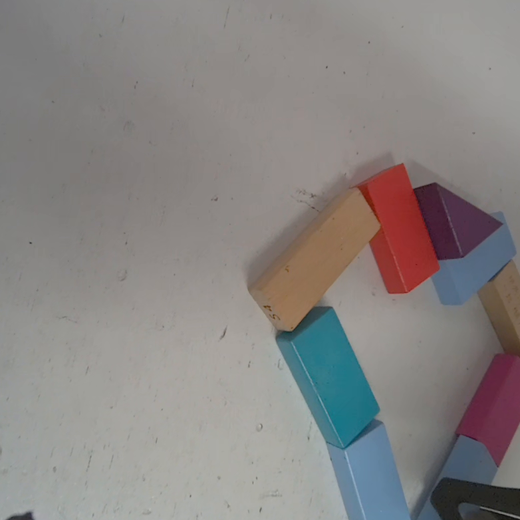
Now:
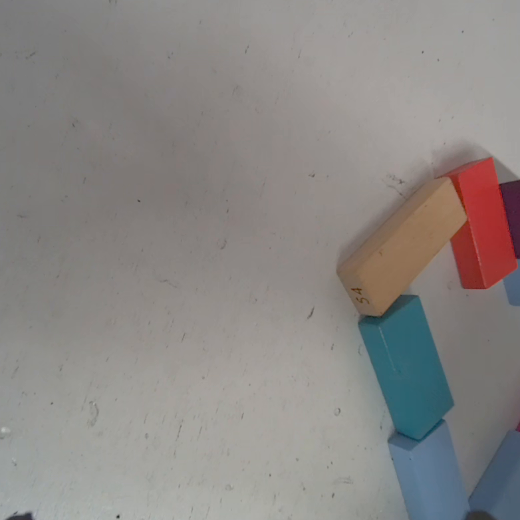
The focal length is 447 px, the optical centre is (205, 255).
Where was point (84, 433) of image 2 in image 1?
out of view
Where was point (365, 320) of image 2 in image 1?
[280, 335]
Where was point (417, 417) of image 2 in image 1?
[342, 426]
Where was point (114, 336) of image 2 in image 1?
[13, 376]
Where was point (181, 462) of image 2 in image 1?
[92, 491]
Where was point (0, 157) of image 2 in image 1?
out of view
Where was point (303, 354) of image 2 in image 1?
[218, 374]
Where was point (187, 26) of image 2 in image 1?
[73, 69]
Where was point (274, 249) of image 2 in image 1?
[180, 275]
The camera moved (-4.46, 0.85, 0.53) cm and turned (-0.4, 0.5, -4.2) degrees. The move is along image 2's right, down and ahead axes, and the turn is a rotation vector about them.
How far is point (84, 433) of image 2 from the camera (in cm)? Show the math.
Match in image 1: out of view, so can't triangulate
Estimated depth ≈ 16.2 cm
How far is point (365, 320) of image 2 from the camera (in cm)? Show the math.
Match in image 1: (280, 335)
Lens distortion: small
With the camera's turn undone = (280, 335) rotated by (0.4, -0.5, 4.2) degrees = (270, 337)
Parallax in x = 270 - 365 = -95 px
Pixels from centre = 270 - 205 = 65 px
Depth = (focal length × move right - pixels from centre × move ahead) / parallax = (447 × (-4.46) - 65 × 0.53) / (-95) = (-1993.62 - 34.45) / (-95) = -2028.07 / (-95) = 21.3 cm
